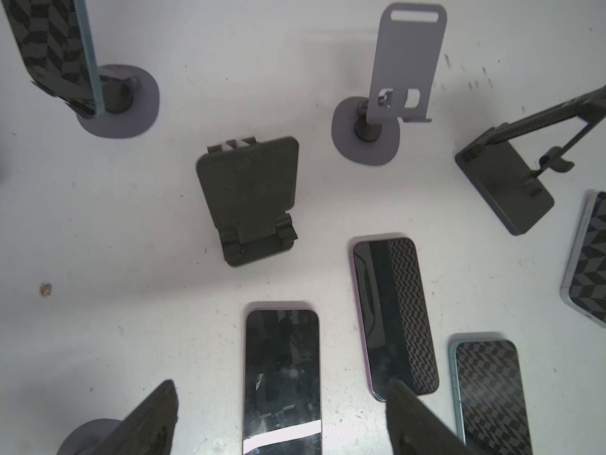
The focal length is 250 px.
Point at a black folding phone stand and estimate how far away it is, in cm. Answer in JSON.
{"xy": [246, 171], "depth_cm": 17.8}
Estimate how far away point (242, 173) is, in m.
0.18
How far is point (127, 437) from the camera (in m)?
0.06
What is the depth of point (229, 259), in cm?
24.8
